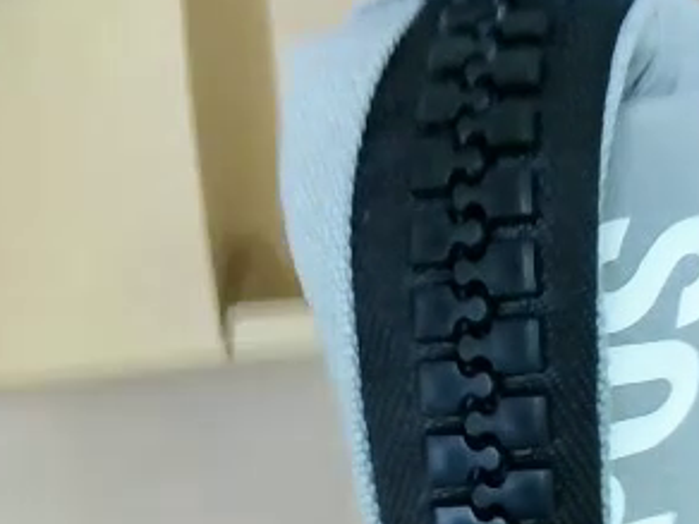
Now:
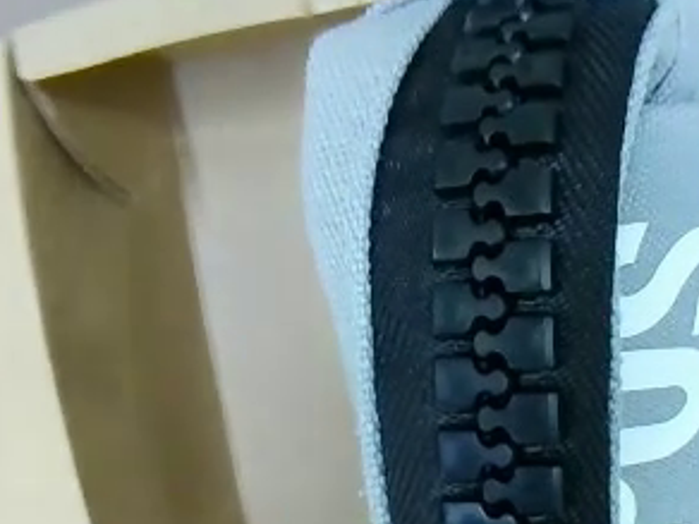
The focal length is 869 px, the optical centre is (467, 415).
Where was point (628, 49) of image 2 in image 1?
on the gripper
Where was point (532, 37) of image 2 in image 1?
on the gripper
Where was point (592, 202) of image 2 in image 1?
on the gripper
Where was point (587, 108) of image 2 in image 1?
on the gripper
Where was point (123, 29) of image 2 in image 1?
out of view
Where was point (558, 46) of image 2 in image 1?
on the gripper
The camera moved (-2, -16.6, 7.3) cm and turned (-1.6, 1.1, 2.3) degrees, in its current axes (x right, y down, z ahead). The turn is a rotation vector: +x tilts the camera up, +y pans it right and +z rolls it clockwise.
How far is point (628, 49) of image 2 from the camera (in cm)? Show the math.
Same point in image 1: it moves with the camera, so can't triangulate
Depth by eye ≈ 8.0 cm
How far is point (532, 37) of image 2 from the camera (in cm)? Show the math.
Same point in image 1: it moves with the camera, so can't triangulate
Depth by eye ≈ 7.8 cm
